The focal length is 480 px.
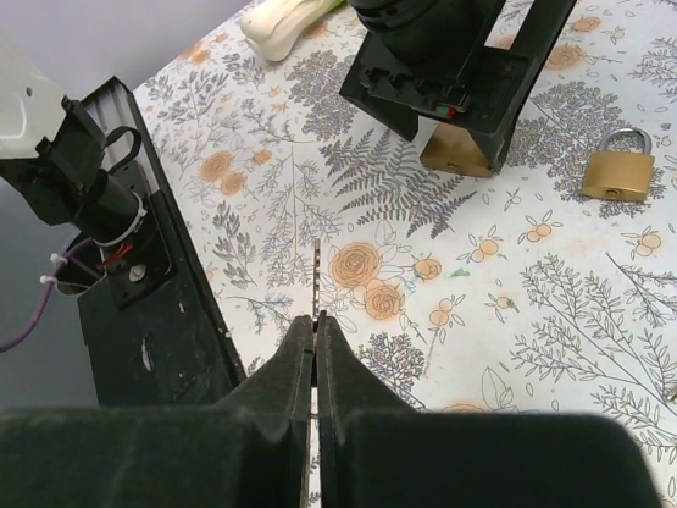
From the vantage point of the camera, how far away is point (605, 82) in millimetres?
367

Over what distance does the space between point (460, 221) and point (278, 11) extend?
0.32 meters

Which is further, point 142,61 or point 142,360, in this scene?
point 142,61

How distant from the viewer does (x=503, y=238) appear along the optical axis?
1.093 feet

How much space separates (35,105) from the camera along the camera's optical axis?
1.172ft

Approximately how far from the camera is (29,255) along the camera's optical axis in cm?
55.5

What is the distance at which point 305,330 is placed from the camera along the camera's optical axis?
132mm

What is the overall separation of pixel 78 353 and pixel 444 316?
0.34m

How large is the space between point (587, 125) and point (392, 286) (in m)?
0.18

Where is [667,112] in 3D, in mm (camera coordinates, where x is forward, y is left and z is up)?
(335, -225, 96)

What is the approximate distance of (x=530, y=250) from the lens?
12.65 inches

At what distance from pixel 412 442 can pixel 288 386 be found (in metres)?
0.06

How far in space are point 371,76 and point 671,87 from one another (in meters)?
0.21

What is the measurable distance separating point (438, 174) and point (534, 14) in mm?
129

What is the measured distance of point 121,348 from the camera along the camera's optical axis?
1.372 feet

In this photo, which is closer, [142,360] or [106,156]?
[142,360]

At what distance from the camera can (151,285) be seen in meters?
0.44

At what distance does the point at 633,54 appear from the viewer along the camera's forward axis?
0.37 meters

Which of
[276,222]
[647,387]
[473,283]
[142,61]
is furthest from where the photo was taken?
[142,61]

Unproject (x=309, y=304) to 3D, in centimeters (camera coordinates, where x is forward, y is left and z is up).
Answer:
(36.6, 2.3, -3.9)

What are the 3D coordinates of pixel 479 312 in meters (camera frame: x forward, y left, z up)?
(0.313, -0.091, -0.038)

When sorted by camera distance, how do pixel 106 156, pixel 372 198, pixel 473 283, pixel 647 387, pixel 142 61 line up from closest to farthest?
pixel 647 387 < pixel 473 283 < pixel 372 198 < pixel 106 156 < pixel 142 61

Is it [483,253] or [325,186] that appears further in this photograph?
[325,186]
